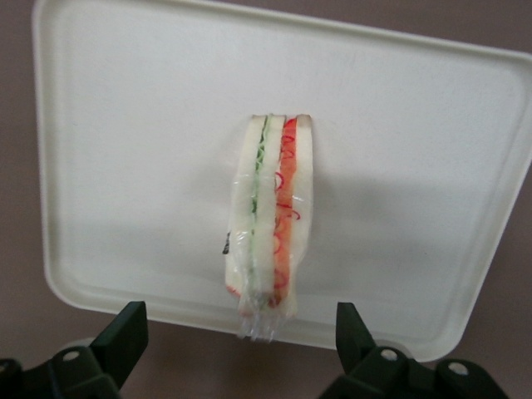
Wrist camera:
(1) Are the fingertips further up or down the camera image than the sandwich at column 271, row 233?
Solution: down
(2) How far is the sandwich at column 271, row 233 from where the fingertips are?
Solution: ~2.0 inches
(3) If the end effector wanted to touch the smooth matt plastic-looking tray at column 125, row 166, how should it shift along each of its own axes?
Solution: 4.2 inches left, 2.6 inches up, 4.7 inches forward
